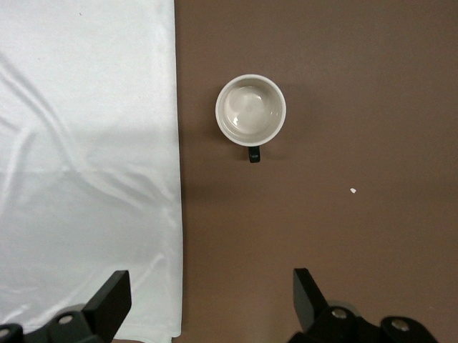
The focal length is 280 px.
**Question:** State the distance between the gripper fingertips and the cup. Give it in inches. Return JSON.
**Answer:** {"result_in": 13.2}

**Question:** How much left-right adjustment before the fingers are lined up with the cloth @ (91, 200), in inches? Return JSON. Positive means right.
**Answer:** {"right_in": -9.6}

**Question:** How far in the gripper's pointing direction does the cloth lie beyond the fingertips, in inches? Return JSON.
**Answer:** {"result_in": 13.6}

